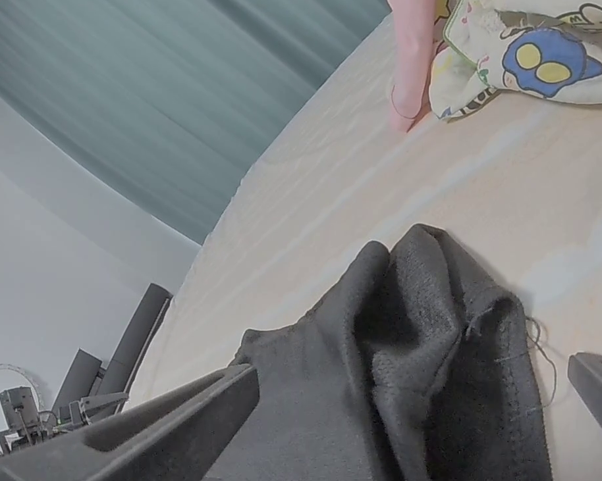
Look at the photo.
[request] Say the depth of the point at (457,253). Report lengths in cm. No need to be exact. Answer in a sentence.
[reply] The z-distance from the camera to the point at (457,253) is 12 centimetres.
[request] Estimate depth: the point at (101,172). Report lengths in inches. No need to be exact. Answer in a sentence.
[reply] The distance from the camera to the point at (101,172) is 94 inches.
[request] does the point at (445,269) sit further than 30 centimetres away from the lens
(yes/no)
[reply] no
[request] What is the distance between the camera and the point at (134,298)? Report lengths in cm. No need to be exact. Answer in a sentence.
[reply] The distance between the lens and the point at (134,298) is 238 centimetres.
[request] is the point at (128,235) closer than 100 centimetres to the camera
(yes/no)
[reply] no
